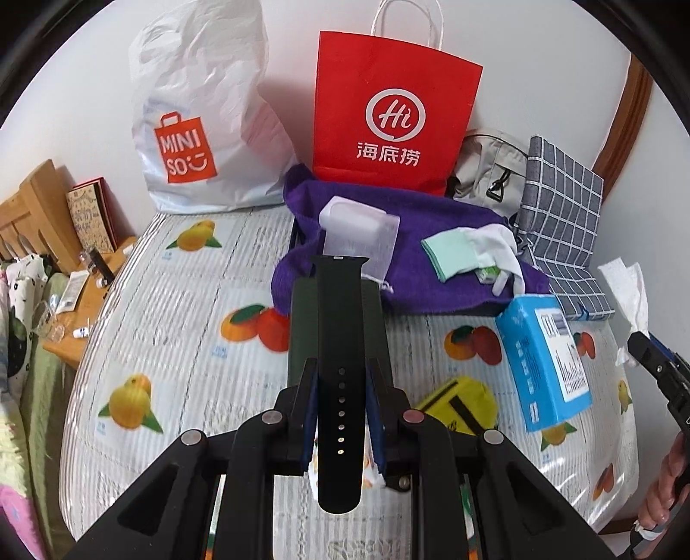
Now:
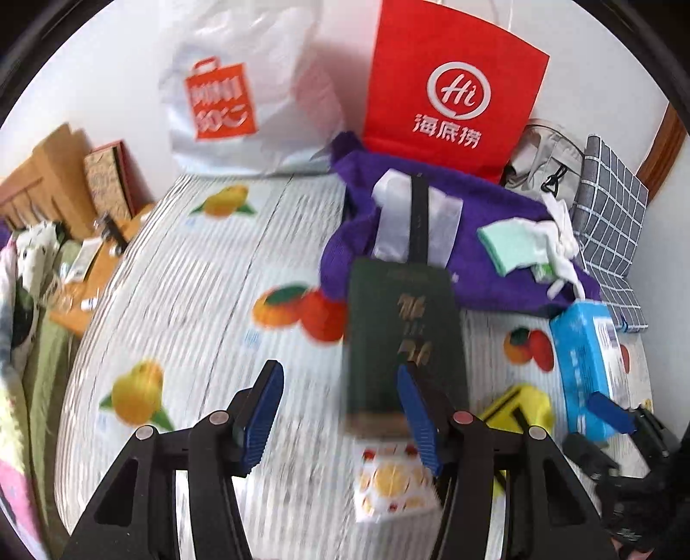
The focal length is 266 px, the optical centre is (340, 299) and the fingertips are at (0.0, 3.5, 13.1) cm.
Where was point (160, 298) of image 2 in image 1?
[145, 322]
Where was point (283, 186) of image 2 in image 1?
[245, 218]
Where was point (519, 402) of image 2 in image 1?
[457, 392]
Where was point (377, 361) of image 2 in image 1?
[323, 366]
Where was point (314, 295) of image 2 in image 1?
[270, 312]
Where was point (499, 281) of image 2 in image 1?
[439, 287]
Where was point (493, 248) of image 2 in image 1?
[435, 256]
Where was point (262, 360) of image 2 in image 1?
[229, 368]
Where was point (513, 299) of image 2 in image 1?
[455, 301]
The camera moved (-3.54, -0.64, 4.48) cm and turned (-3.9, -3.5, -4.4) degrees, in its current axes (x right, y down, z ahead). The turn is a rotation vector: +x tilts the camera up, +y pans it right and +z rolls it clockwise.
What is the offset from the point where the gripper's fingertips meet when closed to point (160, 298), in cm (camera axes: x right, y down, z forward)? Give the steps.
Same point in image 1: (145, 322)
Lens distortion: too large to triangulate
Depth ≈ 22.1 cm
Right of the camera ≈ -18.0 cm
Down from the camera ≈ -0.1 cm
From the fingertips = (right, down, depth) - fingertips = (-18.0, -0.1, 22.1) - (0.0, 3.5, 13.1) = (-18.0, -3.6, 9.0) cm
Is that point where the fingertips would close? no
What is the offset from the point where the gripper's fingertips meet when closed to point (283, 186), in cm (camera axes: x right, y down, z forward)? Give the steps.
Same point in image 1: (245, 218)
Lens distortion: too large to triangulate
Depth ≈ 31.6 cm
Right of the camera ≈ -7.4 cm
Down from the camera ≈ -14.6 cm
From the fingertips = (right, down, depth) - fingertips = (-7.4, -14.6, 31.6) - (0.0, 3.5, 13.1) = (-7.4, -18.1, 18.5) cm
Is that point where the fingertips would close? no
